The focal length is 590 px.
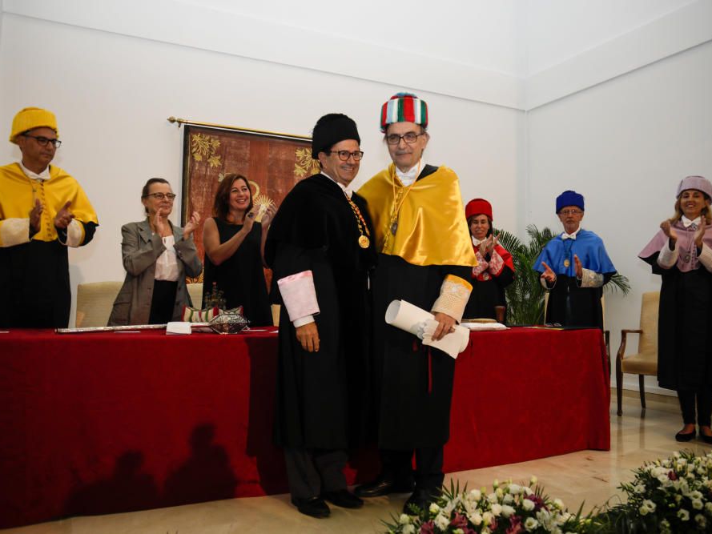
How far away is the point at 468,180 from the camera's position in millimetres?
8008

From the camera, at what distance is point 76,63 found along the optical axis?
19.1 ft

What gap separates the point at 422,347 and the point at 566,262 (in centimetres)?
336

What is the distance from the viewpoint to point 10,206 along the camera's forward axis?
3.50 metres

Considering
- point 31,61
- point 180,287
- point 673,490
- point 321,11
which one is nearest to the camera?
point 673,490

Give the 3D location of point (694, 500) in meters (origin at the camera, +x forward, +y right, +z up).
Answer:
(1.93, 1.11, -0.77)

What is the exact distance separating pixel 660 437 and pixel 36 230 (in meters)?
4.61

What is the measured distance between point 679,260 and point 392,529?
3.84 m

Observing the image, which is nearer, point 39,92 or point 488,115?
point 39,92

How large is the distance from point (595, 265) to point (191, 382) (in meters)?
4.06

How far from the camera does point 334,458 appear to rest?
108 inches

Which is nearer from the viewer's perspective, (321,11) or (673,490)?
(673,490)

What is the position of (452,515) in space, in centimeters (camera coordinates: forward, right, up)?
(160, 26, -68)

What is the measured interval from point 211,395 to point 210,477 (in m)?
0.39

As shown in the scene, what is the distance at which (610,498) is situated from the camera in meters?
2.88

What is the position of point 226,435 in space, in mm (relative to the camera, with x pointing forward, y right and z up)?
(2880, -630, -818)

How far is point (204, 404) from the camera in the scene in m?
2.84

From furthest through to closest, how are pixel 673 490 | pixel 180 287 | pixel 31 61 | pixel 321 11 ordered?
1. pixel 321 11
2. pixel 31 61
3. pixel 180 287
4. pixel 673 490

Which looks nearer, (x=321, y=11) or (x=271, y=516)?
(x=271, y=516)

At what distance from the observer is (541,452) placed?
12.3 feet

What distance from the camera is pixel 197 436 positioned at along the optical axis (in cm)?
282

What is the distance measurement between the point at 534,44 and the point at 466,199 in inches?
99.0

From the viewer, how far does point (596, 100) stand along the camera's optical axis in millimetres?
7376
